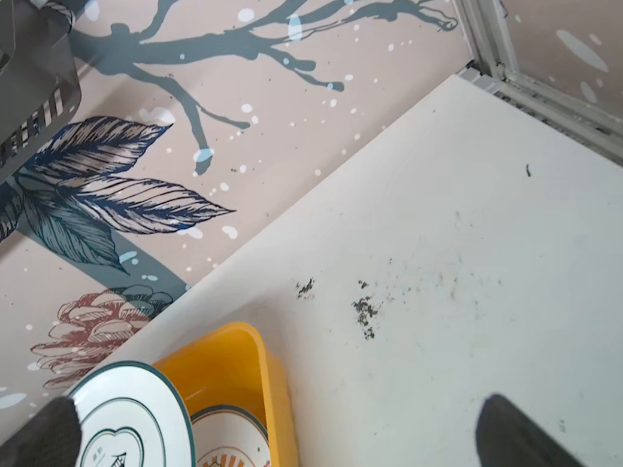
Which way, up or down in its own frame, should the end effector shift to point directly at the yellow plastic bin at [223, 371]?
down
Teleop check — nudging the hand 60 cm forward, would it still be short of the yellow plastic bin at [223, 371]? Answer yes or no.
no
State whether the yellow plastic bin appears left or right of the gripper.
left
